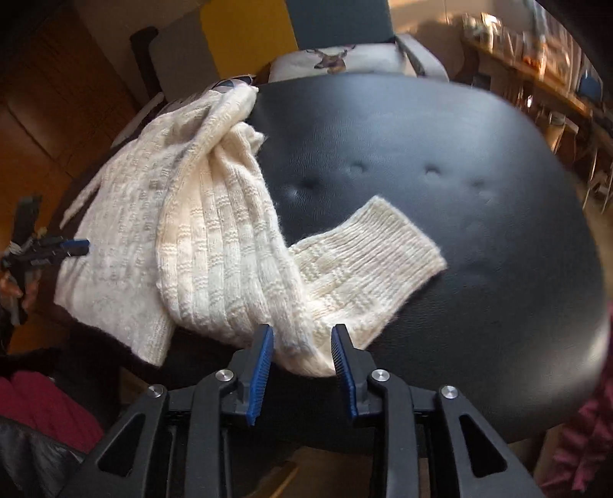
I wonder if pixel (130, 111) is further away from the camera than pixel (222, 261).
Yes.

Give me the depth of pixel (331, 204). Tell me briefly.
Somewhere near 24 centimetres.

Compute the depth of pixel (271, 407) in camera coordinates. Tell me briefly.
Maybe 17 centimetres.

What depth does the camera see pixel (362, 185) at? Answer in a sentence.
It's about 24 centimetres away.

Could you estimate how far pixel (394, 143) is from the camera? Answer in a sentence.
The camera is 26 centimetres from pixel (394, 143).

